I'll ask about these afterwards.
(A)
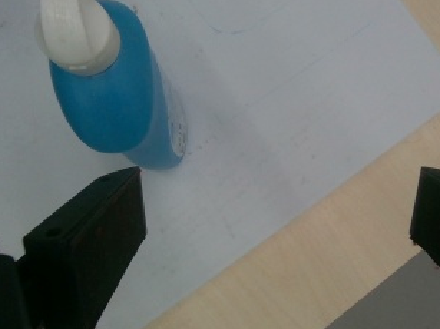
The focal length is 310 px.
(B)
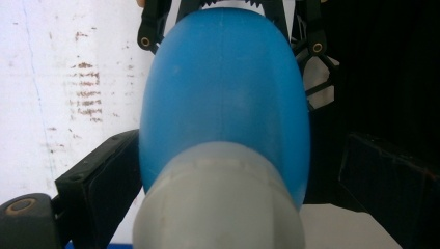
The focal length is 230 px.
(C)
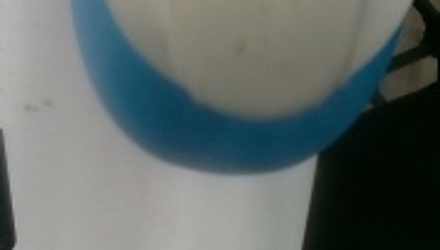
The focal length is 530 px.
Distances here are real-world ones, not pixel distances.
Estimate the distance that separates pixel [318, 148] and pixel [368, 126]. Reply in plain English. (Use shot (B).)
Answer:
That's roughly 10.2 centimetres.
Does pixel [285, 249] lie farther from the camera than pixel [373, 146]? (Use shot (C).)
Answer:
nope
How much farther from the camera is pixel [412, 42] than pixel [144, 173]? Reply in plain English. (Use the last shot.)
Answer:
Depth difference is 68.8 centimetres.
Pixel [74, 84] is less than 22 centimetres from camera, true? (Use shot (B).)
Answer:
nope
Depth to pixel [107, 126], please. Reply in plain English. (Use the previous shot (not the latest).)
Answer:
Depth: 36.9 centimetres.
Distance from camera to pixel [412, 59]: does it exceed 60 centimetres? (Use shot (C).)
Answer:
yep
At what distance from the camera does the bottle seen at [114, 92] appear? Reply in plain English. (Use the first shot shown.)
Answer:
Roughly 17.1 centimetres from the viewpoint.
